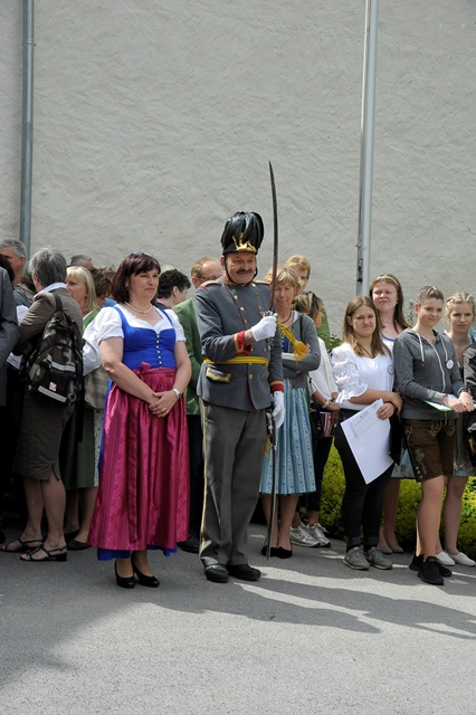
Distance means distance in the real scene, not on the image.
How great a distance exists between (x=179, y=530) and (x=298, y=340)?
5.81 feet

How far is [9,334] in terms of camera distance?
6.43 m

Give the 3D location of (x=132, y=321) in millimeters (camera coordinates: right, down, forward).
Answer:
(-603, -207, 5938)

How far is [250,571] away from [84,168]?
679 cm

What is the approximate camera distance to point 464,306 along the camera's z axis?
24.3 ft

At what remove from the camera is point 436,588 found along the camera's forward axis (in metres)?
6.34

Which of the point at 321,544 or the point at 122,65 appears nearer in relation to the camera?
the point at 321,544

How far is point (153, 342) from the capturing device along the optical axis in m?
5.96

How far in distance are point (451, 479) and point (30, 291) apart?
3.27 meters

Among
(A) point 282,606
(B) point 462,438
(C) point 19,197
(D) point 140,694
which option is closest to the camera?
(D) point 140,694

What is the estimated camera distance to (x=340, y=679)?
14.4ft

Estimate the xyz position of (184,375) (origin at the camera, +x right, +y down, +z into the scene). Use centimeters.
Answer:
(-31, 11, 603)

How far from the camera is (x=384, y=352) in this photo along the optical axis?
22.9ft

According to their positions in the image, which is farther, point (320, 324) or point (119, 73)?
point (119, 73)

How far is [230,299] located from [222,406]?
0.64 meters

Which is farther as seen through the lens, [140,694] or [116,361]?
[116,361]

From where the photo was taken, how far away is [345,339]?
7.02 metres

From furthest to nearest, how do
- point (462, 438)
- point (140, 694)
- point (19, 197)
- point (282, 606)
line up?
point (19, 197)
point (462, 438)
point (282, 606)
point (140, 694)

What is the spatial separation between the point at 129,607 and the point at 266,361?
1724mm

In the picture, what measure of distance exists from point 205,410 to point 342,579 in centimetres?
135

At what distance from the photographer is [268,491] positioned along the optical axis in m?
6.88

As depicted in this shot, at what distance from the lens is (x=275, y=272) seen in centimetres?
609

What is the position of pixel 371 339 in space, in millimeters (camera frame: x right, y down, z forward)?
(893, -123, 6957)
